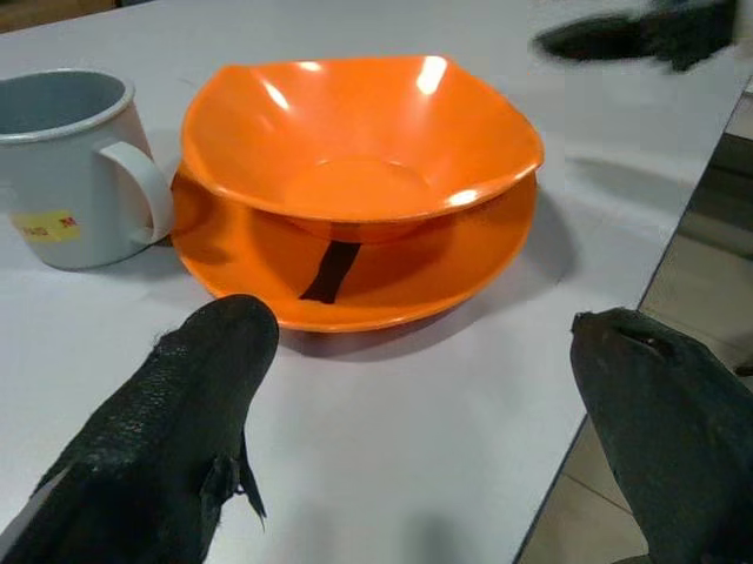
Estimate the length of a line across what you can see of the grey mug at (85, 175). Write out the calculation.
Real size ~ 10.8 cm
Opposite edges: (85, 69), (85, 269)
Size in pixels = 269 - 69 = 200 px
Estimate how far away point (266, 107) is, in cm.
30.6
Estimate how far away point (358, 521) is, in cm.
17.6
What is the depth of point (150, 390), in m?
0.065
